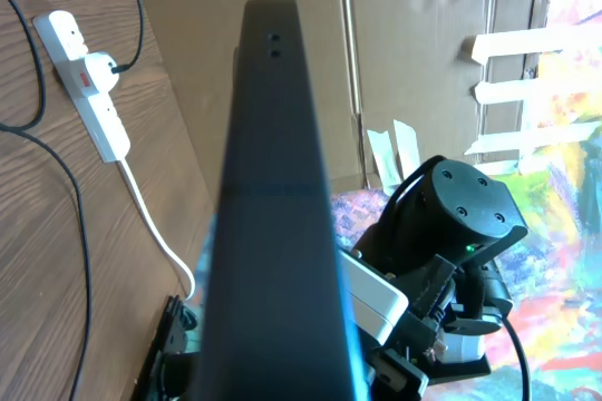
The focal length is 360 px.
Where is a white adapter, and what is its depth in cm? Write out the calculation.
Location: (83, 68)
Edges: (70, 93), (111, 72)
Span in pixels = sqrt((111 - 70)^2 + (93 - 72)^2) = 46 px
Real span ≈ 6.3 cm
Distance from the camera = focal length * real span / span in pixels = 360 * 6.3 / 46 = 49.3 cm
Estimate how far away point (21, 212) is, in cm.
38.4
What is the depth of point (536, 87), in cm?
85.8
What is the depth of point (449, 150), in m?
0.938
